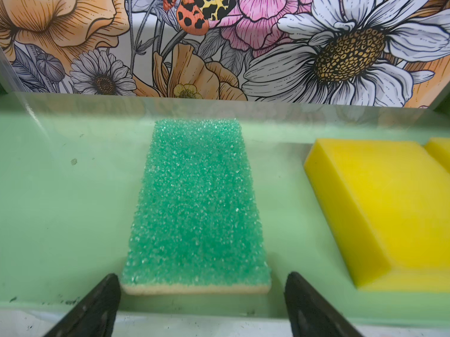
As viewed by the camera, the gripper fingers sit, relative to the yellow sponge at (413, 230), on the left.
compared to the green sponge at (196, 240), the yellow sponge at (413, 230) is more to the right in this shot.
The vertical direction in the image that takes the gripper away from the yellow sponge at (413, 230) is down.
